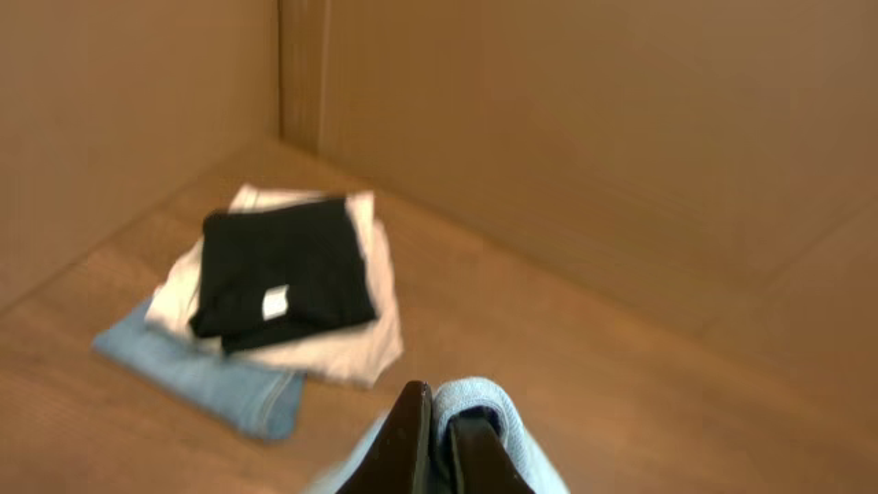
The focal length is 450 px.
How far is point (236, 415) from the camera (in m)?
0.51
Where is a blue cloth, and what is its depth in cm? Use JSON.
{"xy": [244, 391], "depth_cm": 52.8}
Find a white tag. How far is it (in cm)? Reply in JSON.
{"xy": [276, 294], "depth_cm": 52.7}
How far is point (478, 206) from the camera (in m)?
0.83
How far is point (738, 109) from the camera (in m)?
0.57
